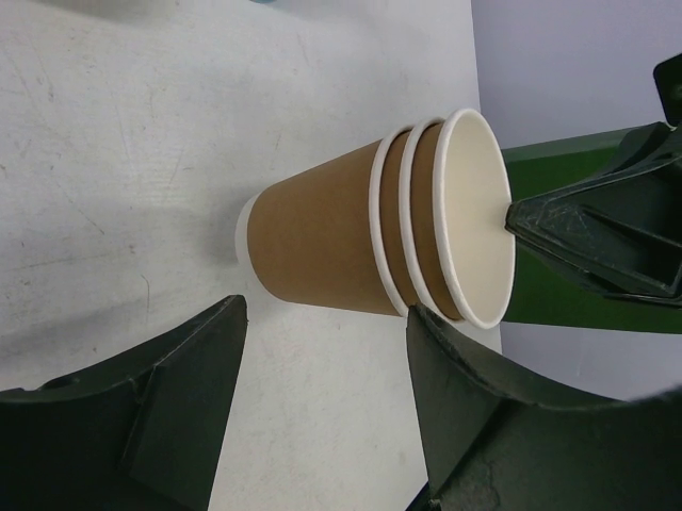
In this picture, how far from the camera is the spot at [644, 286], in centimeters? 19.2 centimeters
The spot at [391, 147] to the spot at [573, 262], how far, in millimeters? 112 millimeters
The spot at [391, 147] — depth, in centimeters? 15.9 centimeters
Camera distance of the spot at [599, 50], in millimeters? 568 millimeters
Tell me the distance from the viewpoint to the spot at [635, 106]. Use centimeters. 55.8 centimeters
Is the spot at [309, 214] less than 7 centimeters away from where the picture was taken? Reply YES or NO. NO
